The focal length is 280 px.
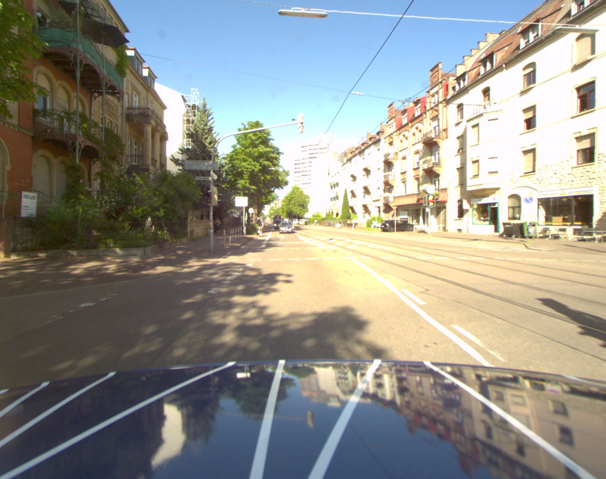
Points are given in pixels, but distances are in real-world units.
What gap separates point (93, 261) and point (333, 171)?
74.1m

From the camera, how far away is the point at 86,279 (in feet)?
24.3

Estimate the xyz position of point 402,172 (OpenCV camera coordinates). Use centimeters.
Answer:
(1476, -1012, 4309)

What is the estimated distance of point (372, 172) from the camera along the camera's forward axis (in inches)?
2106

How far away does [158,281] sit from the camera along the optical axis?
7.73 meters

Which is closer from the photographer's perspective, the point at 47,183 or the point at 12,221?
the point at 12,221

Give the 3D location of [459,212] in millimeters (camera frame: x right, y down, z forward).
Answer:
(16938, -3011, 32154)

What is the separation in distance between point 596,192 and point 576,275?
1551 centimetres

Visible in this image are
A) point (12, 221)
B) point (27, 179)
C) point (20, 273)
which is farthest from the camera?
point (27, 179)

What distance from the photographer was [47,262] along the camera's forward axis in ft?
30.1

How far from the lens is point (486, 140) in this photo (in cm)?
2633

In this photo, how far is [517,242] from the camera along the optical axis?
68.0 ft

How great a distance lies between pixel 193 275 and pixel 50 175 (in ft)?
36.6

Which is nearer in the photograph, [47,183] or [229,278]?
[229,278]

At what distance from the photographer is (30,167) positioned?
460 inches

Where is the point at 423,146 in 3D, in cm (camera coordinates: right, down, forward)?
(1566, -1225, 3769)

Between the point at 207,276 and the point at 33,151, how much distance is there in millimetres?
11412

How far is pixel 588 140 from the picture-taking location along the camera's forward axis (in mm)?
19796

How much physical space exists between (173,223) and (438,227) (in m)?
31.5

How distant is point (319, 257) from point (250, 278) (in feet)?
15.3

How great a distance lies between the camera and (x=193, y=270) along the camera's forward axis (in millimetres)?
9362

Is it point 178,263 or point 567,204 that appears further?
point 567,204

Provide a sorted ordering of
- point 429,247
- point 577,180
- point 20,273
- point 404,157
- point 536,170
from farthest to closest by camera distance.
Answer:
point 404,157
point 536,170
point 577,180
point 429,247
point 20,273
